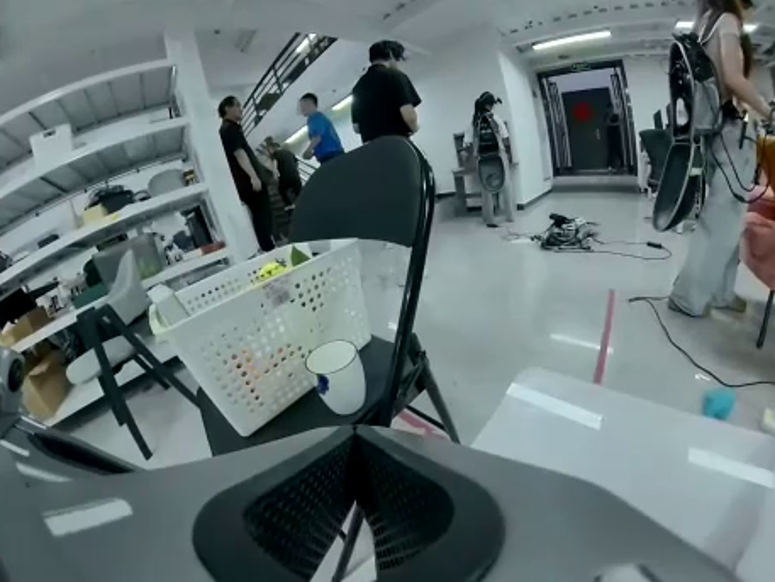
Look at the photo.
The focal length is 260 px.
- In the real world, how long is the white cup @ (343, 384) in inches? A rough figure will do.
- 4 inches
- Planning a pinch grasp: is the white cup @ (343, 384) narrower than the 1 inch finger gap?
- No
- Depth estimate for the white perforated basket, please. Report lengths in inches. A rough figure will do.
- 13 inches
